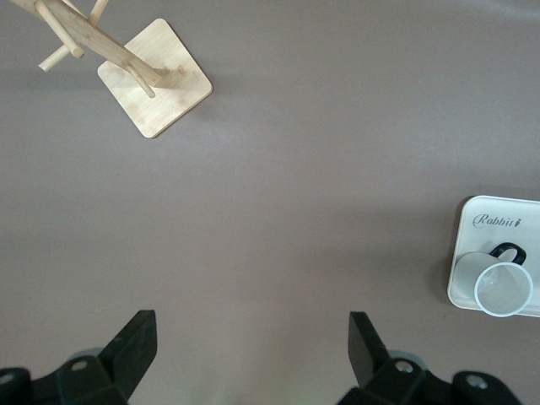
The vector from the surface at 481,330 to the surface at 44,137 has a length of 94 cm.
In the real scene, the surface at 129,131 and the surface at 132,229 are separated by 19 cm, point to point.
From the viewpoint of this photo, the surface at 44,137 is 64 cm away.
From the lens, the surface at 132,229 is about 65 cm away.
The estimated depth of the surface at 129,131 from the camera is 63 cm.
The actual distance between the surface at 272,229 and the surface at 197,260 is close to 16 cm.
In this image, the depth of the surface at 197,260 is roughly 65 cm.
